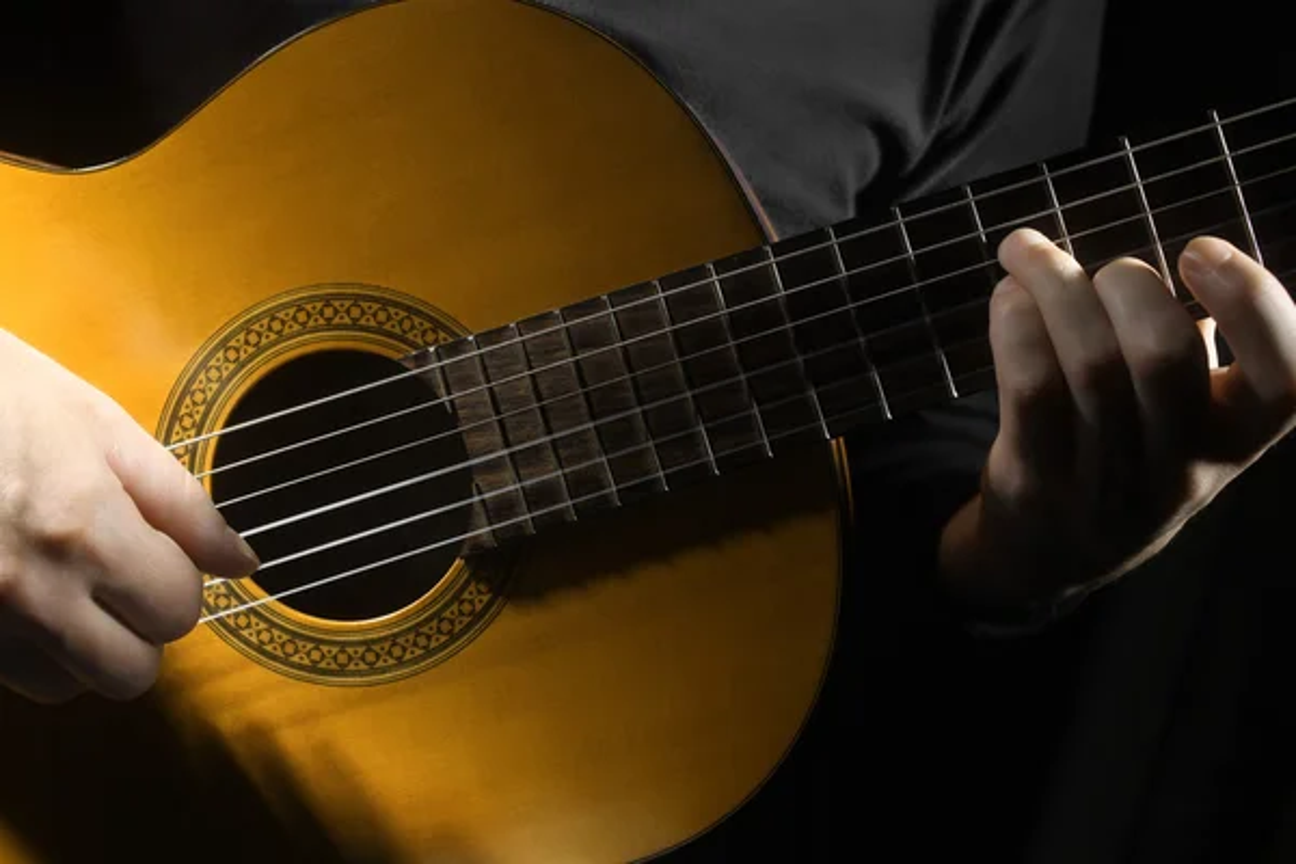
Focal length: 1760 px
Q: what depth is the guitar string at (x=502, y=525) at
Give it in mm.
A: about 524 mm
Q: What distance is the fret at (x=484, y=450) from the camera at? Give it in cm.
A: about 52.6 cm
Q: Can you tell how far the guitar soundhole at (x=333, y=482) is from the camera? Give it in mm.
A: about 573 mm
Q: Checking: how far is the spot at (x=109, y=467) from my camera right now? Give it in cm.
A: about 47.7 cm
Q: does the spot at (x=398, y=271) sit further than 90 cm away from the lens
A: no
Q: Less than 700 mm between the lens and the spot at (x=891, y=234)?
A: yes
